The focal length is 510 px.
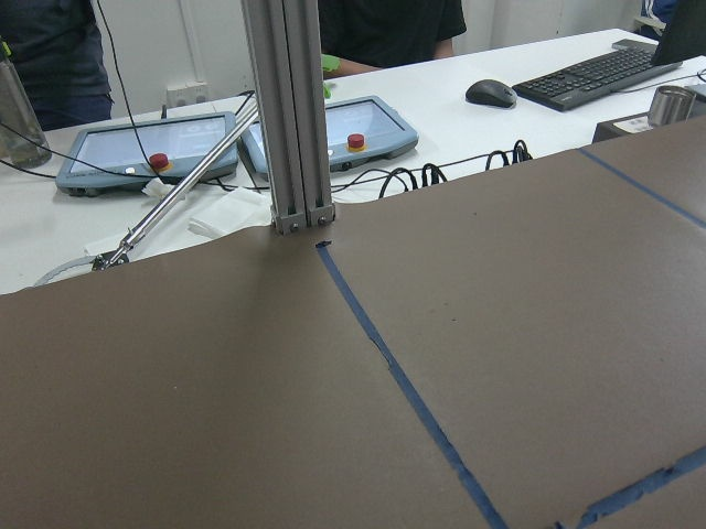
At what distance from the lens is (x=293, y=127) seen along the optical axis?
1.629 feet

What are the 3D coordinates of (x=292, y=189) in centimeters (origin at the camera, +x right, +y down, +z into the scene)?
(-6.3, -8.2, 53.6)

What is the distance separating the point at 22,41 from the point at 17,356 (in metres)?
0.98

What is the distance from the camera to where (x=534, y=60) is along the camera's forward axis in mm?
1295

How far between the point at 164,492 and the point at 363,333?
197mm

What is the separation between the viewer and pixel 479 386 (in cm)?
40.7

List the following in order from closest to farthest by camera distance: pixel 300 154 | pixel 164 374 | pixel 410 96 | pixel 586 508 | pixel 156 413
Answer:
1. pixel 586 508
2. pixel 156 413
3. pixel 164 374
4. pixel 300 154
5. pixel 410 96

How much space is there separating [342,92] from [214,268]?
75.9 centimetres

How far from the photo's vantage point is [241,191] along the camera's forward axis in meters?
0.81

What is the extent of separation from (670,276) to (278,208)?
39.8cm

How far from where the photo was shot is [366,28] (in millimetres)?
1351

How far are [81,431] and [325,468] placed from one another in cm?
18.9

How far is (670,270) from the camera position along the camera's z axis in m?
0.51

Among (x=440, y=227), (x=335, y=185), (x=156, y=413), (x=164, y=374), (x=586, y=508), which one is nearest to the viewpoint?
(x=586, y=508)

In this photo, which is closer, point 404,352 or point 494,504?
point 494,504

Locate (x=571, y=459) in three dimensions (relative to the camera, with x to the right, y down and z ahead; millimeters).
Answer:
(152, 133, 356)

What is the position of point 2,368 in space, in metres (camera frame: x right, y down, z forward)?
(-0.299, 0.086, 0.436)

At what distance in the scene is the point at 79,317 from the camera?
0.48m

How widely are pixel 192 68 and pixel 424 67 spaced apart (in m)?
1.31

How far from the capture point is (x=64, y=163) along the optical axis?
34.42 inches

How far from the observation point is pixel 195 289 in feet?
1.66

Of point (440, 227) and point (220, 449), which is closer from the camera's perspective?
point (220, 449)

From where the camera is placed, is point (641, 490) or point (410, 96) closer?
point (641, 490)
